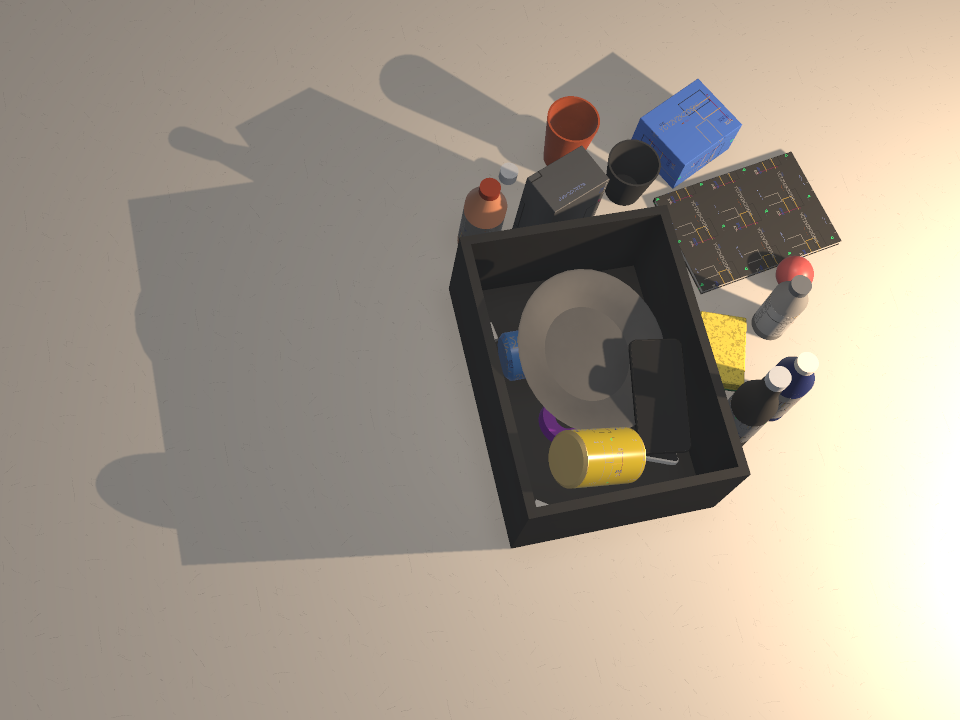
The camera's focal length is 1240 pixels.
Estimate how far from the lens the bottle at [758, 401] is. 165 centimeters.
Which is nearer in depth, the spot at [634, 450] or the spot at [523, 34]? The spot at [634, 450].
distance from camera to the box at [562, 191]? 174 centimeters.
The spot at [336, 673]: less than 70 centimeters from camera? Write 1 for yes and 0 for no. 0
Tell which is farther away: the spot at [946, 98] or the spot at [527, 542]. The spot at [946, 98].
